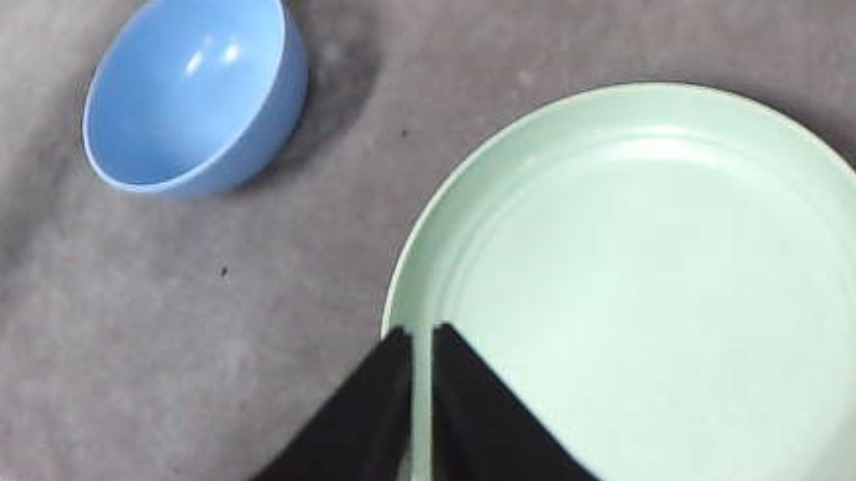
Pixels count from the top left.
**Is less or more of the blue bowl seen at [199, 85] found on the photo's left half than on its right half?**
More.

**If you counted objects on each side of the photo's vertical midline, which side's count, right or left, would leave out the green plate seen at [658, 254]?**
Left.

